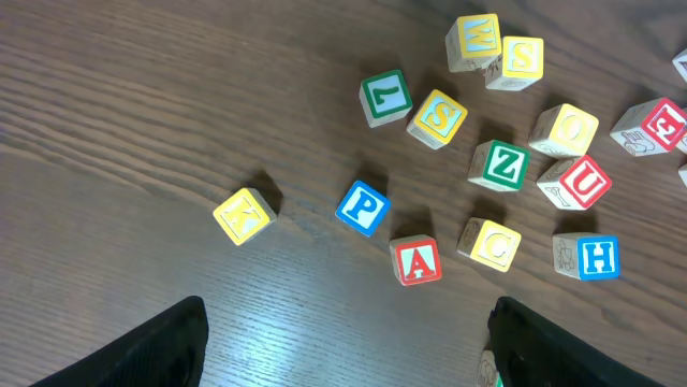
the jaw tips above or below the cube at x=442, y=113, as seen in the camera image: below
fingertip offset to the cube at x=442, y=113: right by 70 millimeters / up by 14 millimeters / forward by 179 millimeters
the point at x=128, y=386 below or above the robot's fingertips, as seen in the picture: below
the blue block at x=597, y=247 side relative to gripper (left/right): right
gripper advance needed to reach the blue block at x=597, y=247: 137 millimeters
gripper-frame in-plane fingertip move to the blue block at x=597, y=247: right by 182 millimeters / down by 73 millimeters
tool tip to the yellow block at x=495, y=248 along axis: 135 millimeters
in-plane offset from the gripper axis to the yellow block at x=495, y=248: right by 107 millimeters / down by 72 millimeters
